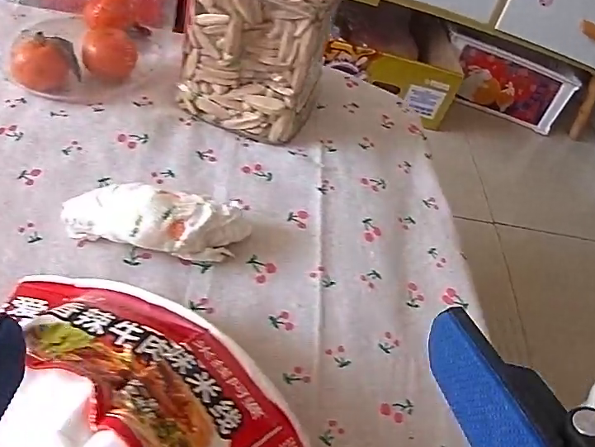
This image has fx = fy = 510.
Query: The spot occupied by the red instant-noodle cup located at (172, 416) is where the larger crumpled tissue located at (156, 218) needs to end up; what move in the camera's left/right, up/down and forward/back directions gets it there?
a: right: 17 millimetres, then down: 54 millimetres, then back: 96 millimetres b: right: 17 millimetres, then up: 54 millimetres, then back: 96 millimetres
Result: a
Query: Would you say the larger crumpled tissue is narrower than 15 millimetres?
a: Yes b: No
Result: b
